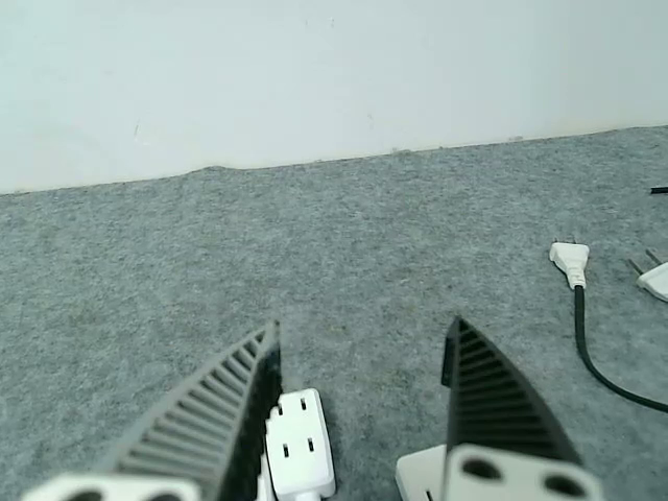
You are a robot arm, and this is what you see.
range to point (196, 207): 40.9 cm
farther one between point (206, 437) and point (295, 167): point (295, 167)
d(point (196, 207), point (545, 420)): 36.3 cm
